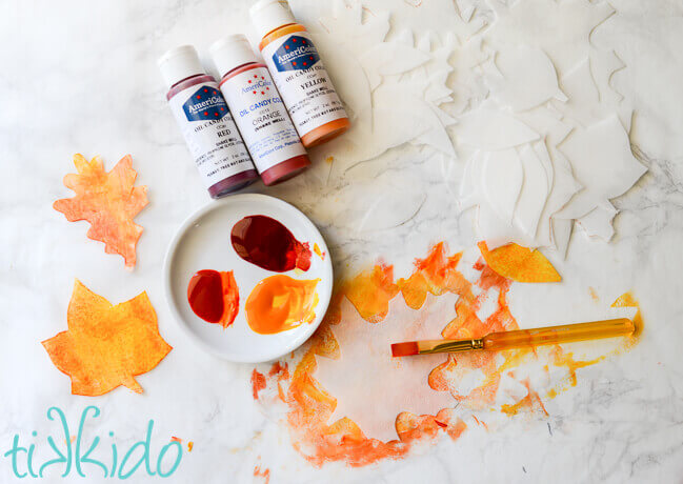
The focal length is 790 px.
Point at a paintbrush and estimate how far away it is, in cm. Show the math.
Pixel: (520, 339)
Edge pixels: (392, 351), (634, 326)
Span in pixels = sqrt((634 - 392)**2 + (351 - 326)**2) = 243 px
Real span ~ 17.4 cm
Distance = focal length * real span / span in pixels = 790 * 17.4 / 243 = 56.6 cm
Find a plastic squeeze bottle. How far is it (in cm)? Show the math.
Pixel: (206, 123)
Edge pixels: (173, 48), (236, 189)
Span in pixels = sqrt((236 - 173)**2 + (189 - 48)**2) = 154 px
Real span ~ 10.7 cm
Distance = focal length * real span / span in pixels = 790 * 10.7 / 154 = 54.9 cm
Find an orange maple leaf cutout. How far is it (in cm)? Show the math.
Pixel: (106, 342)
Edge pixels: (49, 356), (158, 330)
Span in pixels = sqrt((158 - 49)**2 + (356 - 330)**2) = 112 px
Real span ~ 8.2 cm
Distance = focal length * real span / span in pixels = 790 * 8.2 / 112 = 57.8 cm
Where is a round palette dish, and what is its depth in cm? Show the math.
Pixel: (222, 257)
Edge pixels: (216, 202), (268, 360)
Span in pixels = sqrt((268 - 216)**2 + (360 - 202)**2) = 166 px
Real span ~ 12.0 cm
Distance = focal length * real span / span in pixels = 790 * 12.0 / 166 = 57.1 cm
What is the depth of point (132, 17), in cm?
59.8
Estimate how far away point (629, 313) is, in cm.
57.2
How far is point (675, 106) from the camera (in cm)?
58.0
